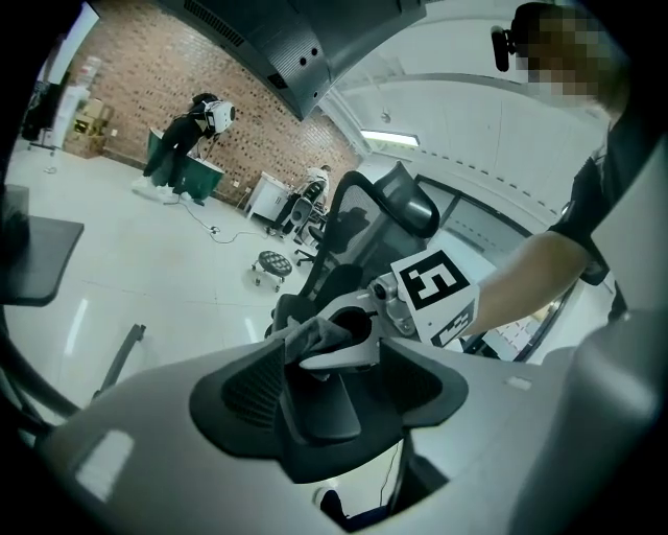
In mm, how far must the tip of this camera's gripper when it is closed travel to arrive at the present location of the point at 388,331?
73

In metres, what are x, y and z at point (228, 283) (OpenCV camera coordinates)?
(-0.836, 0.158, 1.110)

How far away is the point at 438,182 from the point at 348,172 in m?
3.364

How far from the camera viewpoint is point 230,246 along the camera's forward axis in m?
1.538

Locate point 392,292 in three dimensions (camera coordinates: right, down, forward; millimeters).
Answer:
(63, 30, 161)

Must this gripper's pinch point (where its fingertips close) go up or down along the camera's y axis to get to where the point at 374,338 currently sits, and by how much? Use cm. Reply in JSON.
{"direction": "down", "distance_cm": 2.6}

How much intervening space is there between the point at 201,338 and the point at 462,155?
3751mm

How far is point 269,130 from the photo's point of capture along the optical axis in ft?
7.039

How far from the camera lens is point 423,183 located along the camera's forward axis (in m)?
2.932

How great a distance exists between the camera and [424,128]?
189.5 centimetres

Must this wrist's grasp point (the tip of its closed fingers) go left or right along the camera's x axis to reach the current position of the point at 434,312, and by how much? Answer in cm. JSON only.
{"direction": "right", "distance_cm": 7.9}

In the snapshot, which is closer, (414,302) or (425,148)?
(414,302)

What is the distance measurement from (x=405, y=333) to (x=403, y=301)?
0.109ft

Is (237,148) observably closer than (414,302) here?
No

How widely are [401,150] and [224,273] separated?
387.1 centimetres

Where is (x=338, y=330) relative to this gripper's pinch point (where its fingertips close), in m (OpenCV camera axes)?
(-0.002, 0.021, 0.057)

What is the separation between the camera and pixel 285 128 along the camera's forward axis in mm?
2258

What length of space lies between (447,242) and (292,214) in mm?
2750

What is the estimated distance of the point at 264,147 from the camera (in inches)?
90.68

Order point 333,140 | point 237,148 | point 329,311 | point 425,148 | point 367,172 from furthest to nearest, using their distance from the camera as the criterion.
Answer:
point 367,172, point 333,140, point 425,148, point 237,148, point 329,311

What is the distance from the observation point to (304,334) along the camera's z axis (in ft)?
0.520

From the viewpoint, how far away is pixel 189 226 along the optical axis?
4.252ft

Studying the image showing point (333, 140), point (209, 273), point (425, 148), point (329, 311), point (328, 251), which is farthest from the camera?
point (333, 140)

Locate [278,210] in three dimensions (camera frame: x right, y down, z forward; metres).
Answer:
(-1.028, -0.988, 2.752)

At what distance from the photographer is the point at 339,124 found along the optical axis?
267.0 centimetres

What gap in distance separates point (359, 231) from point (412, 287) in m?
0.396

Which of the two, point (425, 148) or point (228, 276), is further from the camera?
point (425, 148)
